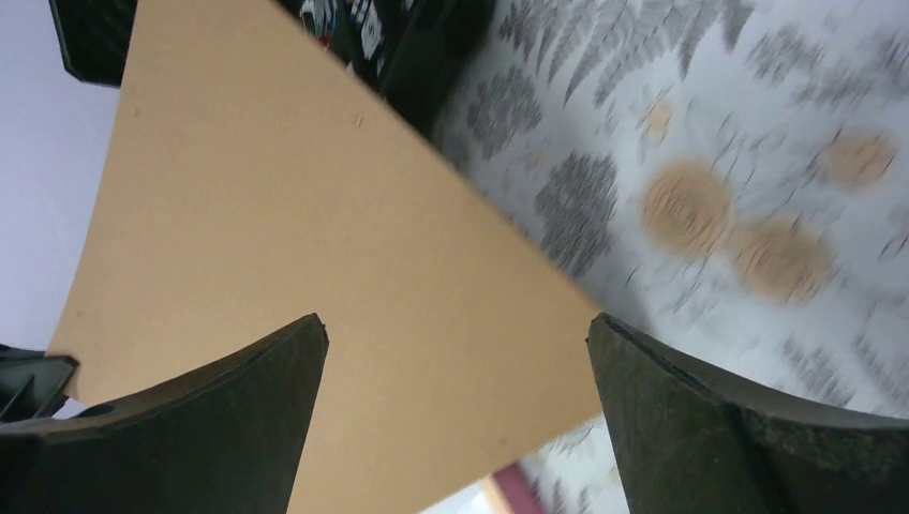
<question>How much more forward travel do the fingers need to be level with the fern-print cloth located at (676, 131)?
1) 0.081 m
2) 0.176 m
3) 0.120 m</question>
<answer>1</answer>
<question>Say whether the arm needs to shift left or right to align with the fern-print cloth located at (676, 131).
1) left
2) right</question>
<answer>2</answer>
